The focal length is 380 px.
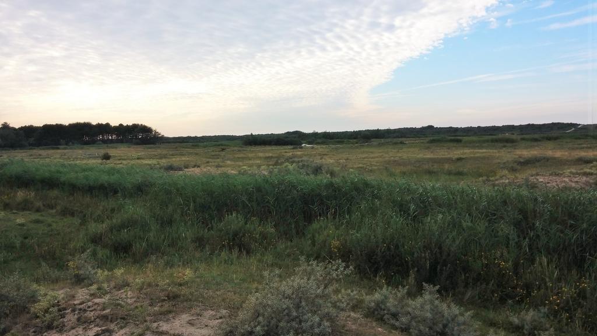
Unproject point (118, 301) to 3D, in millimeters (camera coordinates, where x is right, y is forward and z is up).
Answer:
(-2039, 4355, -1517)

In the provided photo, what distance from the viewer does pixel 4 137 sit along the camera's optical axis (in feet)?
219

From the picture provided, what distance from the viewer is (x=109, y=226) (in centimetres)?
851

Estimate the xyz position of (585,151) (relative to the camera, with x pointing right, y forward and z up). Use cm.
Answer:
(2508, 3356, 140)

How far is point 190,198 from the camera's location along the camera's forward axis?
9.88 meters

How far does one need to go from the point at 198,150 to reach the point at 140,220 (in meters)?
49.4

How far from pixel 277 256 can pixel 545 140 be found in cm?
6631

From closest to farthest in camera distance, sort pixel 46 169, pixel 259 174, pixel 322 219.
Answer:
pixel 322 219, pixel 259 174, pixel 46 169

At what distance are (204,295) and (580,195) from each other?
22.6 ft

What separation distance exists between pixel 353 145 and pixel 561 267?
2530 inches

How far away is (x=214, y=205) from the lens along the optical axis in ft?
31.2

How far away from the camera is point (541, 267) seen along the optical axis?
5.30 m

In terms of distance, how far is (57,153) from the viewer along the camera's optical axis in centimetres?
4734

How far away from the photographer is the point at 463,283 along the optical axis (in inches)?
209

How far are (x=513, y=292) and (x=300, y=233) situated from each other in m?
4.17

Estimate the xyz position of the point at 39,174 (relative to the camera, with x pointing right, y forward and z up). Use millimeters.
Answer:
(-9494, 14078, -246)

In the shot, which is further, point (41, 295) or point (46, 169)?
point (46, 169)

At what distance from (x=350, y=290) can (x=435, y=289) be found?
3.29 ft

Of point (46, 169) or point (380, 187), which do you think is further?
point (46, 169)

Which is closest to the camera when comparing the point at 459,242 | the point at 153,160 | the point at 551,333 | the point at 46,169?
the point at 551,333

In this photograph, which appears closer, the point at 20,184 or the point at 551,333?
the point at 551,333

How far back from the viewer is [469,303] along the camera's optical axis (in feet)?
16.4

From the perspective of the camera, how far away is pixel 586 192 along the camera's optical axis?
24.3 ft
